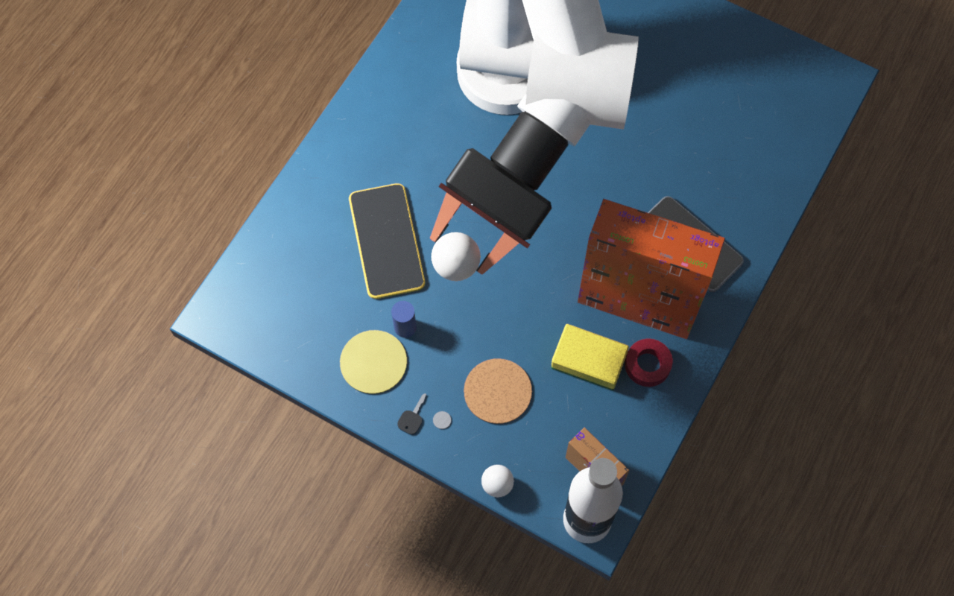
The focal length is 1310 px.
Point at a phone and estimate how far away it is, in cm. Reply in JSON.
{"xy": [387, 241], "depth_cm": 175.7}
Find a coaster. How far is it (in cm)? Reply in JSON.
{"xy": [497, 391], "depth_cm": 168.0}
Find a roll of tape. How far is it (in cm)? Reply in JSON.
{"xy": [654, 350], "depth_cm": 168.8}
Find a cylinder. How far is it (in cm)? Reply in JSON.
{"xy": [404, 319], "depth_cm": 166.3}
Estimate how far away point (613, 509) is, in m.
1.479
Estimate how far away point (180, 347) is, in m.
2.353
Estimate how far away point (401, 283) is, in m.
1.733
